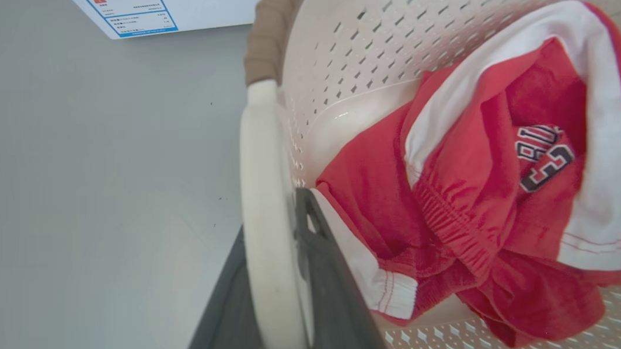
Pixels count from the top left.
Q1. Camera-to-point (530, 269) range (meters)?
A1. 0.17

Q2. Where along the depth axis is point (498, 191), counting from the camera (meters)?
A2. 0.16

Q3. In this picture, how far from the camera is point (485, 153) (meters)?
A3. 0.16

